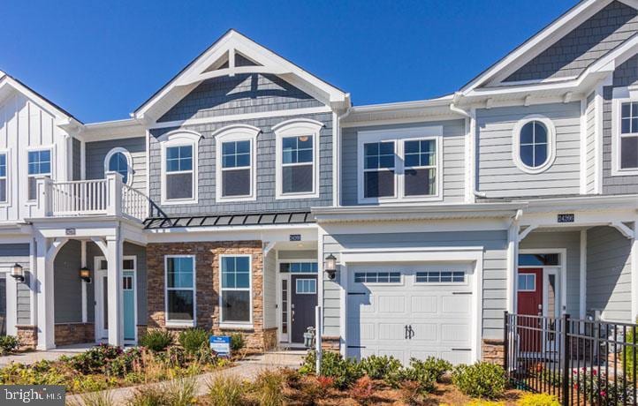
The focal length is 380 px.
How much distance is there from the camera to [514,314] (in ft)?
23.3

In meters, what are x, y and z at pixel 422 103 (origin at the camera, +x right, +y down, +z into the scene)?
(2.63, -2.52, 9.65)

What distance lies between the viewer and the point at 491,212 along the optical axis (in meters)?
7.61

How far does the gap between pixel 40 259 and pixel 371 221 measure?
865 centimetres

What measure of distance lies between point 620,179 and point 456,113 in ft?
12.6

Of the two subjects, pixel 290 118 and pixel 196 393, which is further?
pixel 290 118

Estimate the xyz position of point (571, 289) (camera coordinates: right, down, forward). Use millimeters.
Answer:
(6156, 2124, 9297)

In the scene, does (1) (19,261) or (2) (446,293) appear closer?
(2) (446,293)

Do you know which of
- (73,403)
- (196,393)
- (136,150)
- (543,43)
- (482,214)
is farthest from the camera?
(136,150)

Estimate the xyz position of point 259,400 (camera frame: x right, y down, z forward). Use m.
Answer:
(-0.80, 2.66, 5.13)

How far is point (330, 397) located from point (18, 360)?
760 centimetres

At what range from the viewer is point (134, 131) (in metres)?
11.1

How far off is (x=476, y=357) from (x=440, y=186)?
4.12 m

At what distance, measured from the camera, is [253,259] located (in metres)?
9.78

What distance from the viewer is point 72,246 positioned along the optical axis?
11227 millimetres

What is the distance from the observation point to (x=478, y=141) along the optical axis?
30.6 ft

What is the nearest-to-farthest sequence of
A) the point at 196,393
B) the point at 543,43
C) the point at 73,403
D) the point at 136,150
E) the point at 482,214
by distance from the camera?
1. the point at 73,403
2. the point at 196,393
3. the point at 482,214
4. the point at 543,43
5. the point at 136,150

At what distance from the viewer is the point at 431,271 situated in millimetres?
8008

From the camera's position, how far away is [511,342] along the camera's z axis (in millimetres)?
7199

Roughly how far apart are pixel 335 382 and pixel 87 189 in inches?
369

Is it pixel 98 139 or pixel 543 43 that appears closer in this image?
pixel 543 43

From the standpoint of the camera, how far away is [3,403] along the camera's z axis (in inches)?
218

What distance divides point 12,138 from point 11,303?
486 cm
